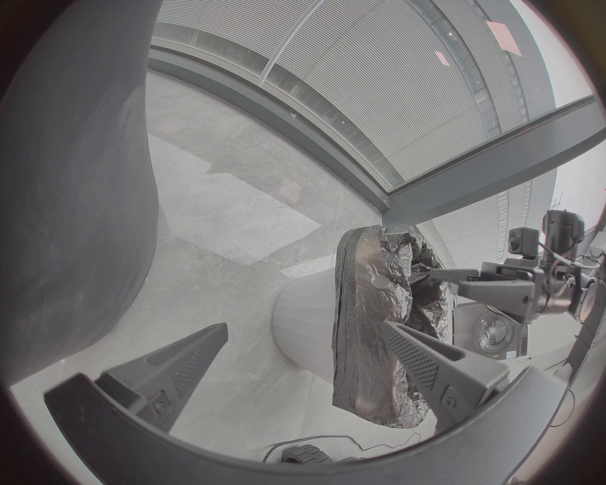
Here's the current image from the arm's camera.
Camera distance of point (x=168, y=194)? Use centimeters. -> About 23.1 cm
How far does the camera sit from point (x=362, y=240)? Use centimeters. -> About 12.5 cm
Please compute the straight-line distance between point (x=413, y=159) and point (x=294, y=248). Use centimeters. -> About 54.6 cm
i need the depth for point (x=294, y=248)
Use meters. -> About 0.359 m
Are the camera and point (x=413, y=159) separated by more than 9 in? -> Yep
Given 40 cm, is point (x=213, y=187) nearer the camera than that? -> Yep
